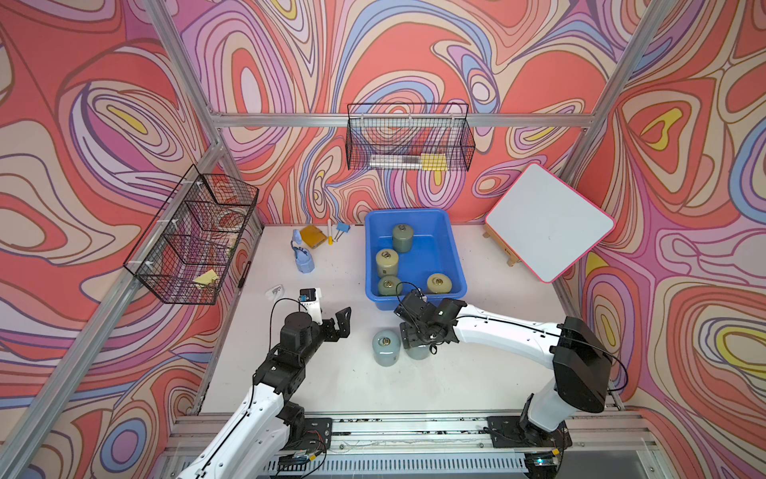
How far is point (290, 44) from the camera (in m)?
0.78
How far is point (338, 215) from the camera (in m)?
1.23
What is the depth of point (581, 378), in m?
0.43
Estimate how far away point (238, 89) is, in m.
0.85
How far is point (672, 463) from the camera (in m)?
0.70
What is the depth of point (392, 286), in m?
0.92
